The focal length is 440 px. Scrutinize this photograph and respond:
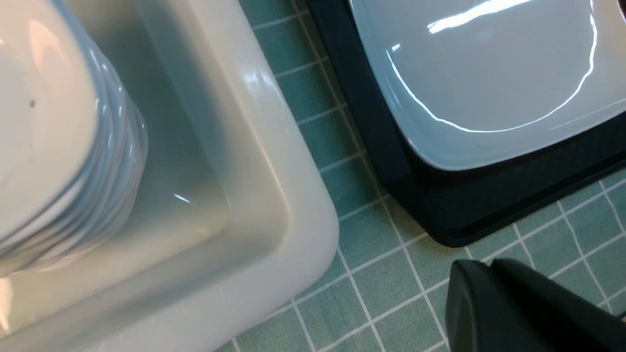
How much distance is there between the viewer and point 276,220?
0.644 feet

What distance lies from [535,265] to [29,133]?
0.366 metres

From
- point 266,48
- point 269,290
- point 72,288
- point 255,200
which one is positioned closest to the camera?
point 269,290

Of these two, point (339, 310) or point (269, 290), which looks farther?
point (339, 310)

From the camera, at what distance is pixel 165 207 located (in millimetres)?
314

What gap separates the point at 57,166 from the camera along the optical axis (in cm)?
17.2

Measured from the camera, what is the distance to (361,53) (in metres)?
0.332

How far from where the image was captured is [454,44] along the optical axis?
37.7 centimetres

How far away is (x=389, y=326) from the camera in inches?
13.32

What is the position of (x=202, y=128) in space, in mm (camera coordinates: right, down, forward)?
(-79, -37, 310)

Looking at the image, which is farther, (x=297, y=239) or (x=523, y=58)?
(x=523, y=58)

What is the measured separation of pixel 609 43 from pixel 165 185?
1.352 ft

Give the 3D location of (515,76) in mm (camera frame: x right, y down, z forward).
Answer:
(174, -91, 386)

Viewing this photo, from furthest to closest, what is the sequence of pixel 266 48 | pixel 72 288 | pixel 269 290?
1. pixel 266 48
2. pixel 72 288
3. pixel 269 290

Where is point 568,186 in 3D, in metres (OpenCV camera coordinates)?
(0.216, 0.004, 0.379)

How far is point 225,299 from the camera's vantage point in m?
0.174

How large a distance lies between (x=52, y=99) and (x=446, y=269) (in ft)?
0.962

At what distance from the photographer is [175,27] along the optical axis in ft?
0.720

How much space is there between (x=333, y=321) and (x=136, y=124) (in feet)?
0.639

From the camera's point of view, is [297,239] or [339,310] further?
[339,310]

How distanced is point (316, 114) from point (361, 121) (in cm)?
4.2

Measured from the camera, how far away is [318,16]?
1.079 ft

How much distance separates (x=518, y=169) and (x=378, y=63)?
15.0 cm
